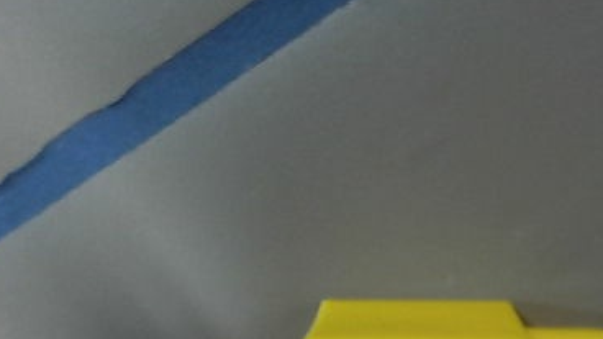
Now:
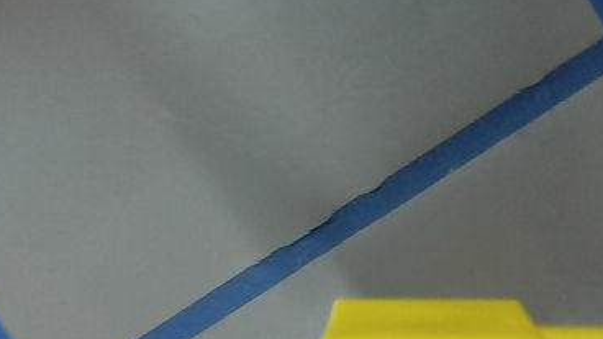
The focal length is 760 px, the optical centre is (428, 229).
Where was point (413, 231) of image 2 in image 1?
[189, 175]
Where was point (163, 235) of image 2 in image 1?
out of view
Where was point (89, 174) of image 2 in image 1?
out of view
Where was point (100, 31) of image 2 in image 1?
out of view
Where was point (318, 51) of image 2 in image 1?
out of view
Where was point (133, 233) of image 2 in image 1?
out of view
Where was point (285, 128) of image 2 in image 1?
out of view
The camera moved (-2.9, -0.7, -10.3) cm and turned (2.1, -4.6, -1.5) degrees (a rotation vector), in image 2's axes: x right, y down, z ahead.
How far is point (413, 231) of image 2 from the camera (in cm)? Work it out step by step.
Match in image 1: (189, 175)
Lens distortion: small
With the camera's turn undone = (189, 175) rotated by (-2.1, 4.6, 1.5) degrees = (256, 199)
Parallax in x = 256 - 413 = -157 px
Pixels from centre = 256 - 428 = -172 px
Depth = (focal length * move right - pixels from centre * move ahead) / parallax = (760 * (-2.9) - (-172) * (-10.3)) / (-157) = (-2204 - 1771.6) / (-157) = -3975.6 / (-157) = 25.3 cm
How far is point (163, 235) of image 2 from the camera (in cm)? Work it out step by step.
Match in image 1: out of view, so can't triangulate
Depth ≈ 25.8 cm
